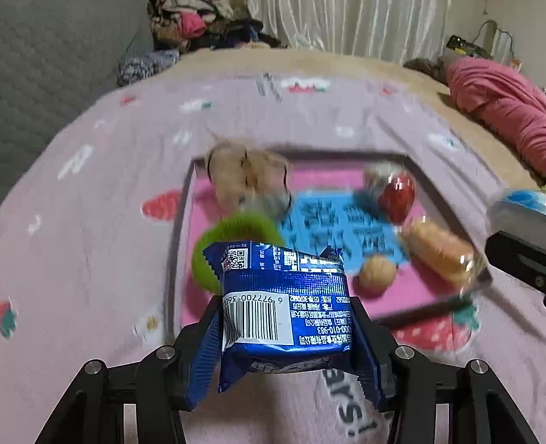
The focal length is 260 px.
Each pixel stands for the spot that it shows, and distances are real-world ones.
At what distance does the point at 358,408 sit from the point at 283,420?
0.182 feet

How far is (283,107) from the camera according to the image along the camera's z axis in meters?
0.490

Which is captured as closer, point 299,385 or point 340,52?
point 299,385

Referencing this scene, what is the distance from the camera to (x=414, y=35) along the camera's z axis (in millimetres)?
1938

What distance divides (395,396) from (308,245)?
20.2cm

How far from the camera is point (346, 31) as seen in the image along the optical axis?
1889mm

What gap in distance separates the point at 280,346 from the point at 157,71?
1146 millimetres

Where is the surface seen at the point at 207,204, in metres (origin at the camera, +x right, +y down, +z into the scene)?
(-0.075, -0.020, 0.293)

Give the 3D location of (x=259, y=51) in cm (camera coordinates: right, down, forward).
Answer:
(-7.8, -85.5, 111.2)

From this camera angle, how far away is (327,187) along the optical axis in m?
0.320

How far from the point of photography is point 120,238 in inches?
9.91

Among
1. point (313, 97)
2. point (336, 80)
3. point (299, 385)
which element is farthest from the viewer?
point (336, 80)

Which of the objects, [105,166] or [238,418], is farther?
[105,166]

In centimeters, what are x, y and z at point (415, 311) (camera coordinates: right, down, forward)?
(11.7, 7.3, 18.2)

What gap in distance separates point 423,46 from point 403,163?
9.450 feet

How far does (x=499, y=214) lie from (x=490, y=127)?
32.37 inches

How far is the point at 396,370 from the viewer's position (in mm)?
65

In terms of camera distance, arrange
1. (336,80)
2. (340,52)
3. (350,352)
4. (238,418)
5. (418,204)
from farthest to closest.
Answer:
(340,52) > (336,80) > (418,204) > (238,418) > (350,352)

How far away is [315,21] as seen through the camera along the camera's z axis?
178.5cm

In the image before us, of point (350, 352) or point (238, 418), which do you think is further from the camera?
point (238, 418)

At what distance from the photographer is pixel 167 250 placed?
24.6 cm

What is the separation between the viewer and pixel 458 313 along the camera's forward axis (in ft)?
0.650

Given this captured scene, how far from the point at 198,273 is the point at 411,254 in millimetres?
211
